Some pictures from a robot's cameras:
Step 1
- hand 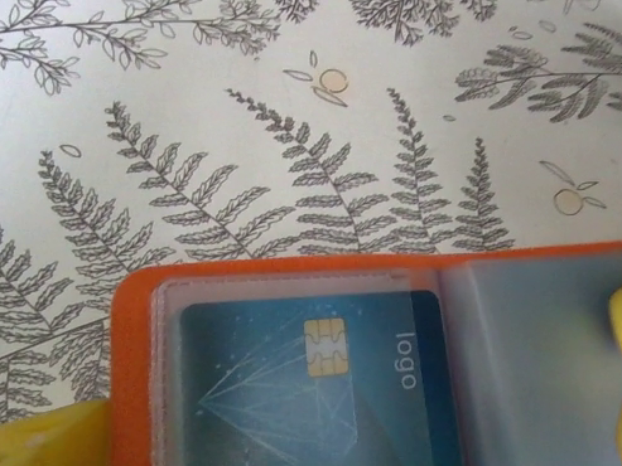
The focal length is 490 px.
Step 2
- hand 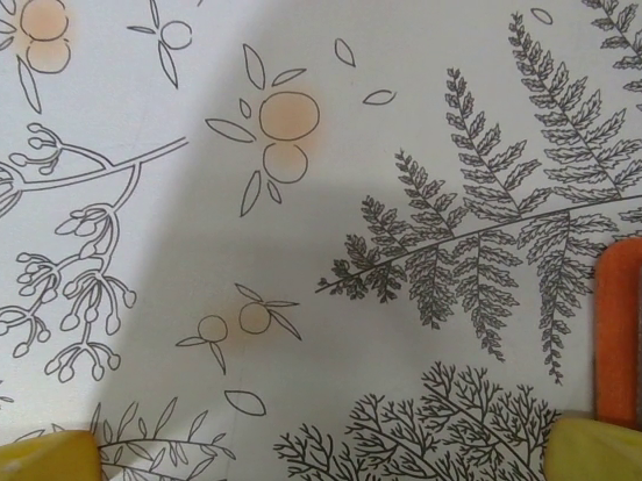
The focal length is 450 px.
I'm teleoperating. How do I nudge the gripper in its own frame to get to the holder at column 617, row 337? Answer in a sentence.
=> The fingertips will meet the holder at column 617, row 337 after a gripper-frame move of 6.0 cm to the right, 2.1 cm up and 0.8 cm forward.
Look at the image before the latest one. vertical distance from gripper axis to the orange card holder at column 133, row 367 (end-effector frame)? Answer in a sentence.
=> Looking through the wrist camera, the vertical separation between the gripper's forward line and the orange card holder at column 133, row 367 is 1.2 cm up.
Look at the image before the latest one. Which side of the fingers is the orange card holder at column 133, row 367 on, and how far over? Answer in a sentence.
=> For the fingers to line up with the orange card holder at column 133, row 367, the hand should shift 4.4 cm to the left.
